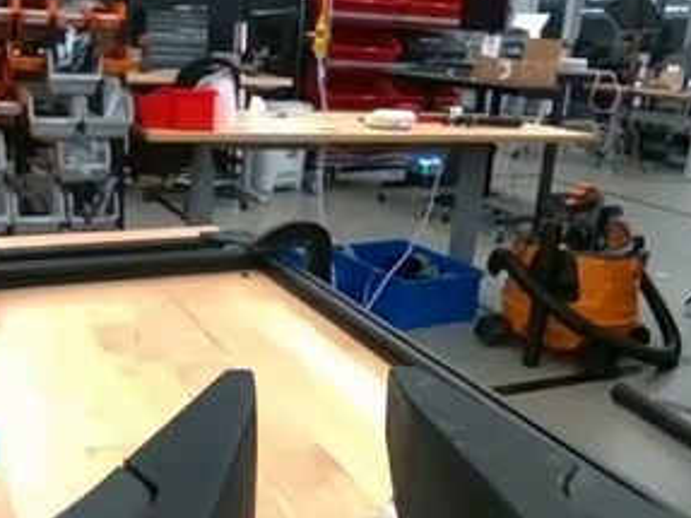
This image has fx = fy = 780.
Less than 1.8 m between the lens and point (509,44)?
No

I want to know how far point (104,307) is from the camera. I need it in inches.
26.4 in

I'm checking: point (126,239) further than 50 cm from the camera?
Yes

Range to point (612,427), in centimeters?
226.1 cm

